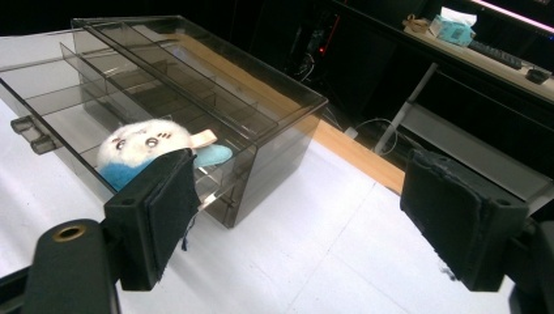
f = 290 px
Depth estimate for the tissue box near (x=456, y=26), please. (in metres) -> The depth is 1.033 metres.
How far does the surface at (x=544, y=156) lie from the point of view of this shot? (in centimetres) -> Looks like 129.1 centimetres.
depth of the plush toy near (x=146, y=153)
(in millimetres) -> About 176 millimetres from the camera.
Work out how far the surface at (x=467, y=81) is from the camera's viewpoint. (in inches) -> Around 52.8 inches.
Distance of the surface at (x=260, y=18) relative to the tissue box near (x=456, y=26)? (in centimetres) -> Best guess: 92.8 centimetres.
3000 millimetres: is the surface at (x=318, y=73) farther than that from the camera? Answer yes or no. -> no
